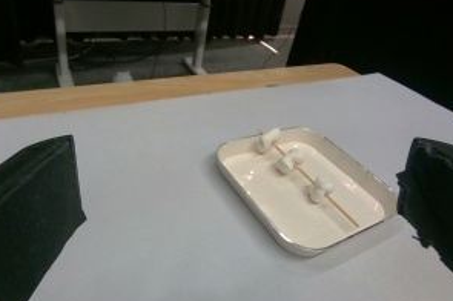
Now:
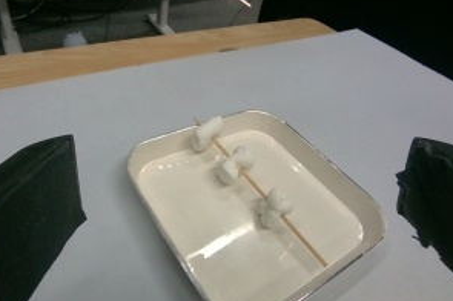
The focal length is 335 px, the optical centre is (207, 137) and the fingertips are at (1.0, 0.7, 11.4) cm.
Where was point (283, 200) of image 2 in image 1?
[326, 183]
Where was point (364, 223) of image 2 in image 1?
[384, 206]
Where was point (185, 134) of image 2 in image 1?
[252, 140]
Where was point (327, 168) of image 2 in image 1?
[356, 168]
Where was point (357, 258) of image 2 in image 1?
[379, 222]
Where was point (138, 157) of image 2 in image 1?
[223, 152]
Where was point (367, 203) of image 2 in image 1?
[387, 192]
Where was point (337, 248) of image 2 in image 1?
[366, 218]
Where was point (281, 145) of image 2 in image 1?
[321, 153]
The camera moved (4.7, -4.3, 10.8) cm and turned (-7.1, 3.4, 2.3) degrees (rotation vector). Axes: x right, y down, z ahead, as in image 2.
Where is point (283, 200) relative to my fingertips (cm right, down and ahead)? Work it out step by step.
Match in image 1: (326, 183)
Lens distortion: small
Corrected for the turn = (326, 183) rotated by (7.1, -3.4, -2.3) degrees = (304, 136)
Parallax in y = 136 − 200 = -64 px
Pixels from centre = 136 − 137 = -1 px
Depth = (focal length × move down − pixels from centre × move ahead) / parallax = (335 × (-4.3) − (-1) × 10.8) / (-64) = (-1440.5 − (-10.8)) / (-64) = -1429.7 / (-64) = 22.3 cm
Right of the camera = (x − centre x) × depth / focal length = (283 − 207) × 22.3 / 335 = 5.1 cm
Down from the camera = (y − centre y) × depth / focal length = (200 − 137) × 22.3 / 335 = 4.2 cm
Offset = (right, down, depth) − fingertips = (5.1, 4.2, 22.3) − (1.0, 0.7, 11.4) = (4.1, 3.5, 10.9) cm
If I closed now, would that point be between the fingertips? no
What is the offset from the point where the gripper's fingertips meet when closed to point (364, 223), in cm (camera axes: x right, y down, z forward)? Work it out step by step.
Match in image 1: (384, 206)
Lens distortion: small
Corrected for the turn = (384, 206) rotated by (7.1, -3.4, -2.3) degrees = (358, 156)
Parallax in y = 156 − 223 = -67 px
Pixels from centre = 156 − 137 = 19 px
Depth = (focal length × move down − pixels from centre × move ahead) / parallax = (335 × (-4.3) − 19 × 10.8) / (-67) = (-1440.5 − 205.2) / (-67) = -1645.7 / (-67) = 24.6 cm
Right of the camera ≈ 11.6 cm
Down from the camera ≈ 6.4 cm
Offset = (right, down, depth) − fingertips = (11.6, 6.4, 24.6) − (1.0, 0.7, 11.4) = (10.6, 5.7, 13.2) cm
If I closed now, would that point be between the fingertips? no
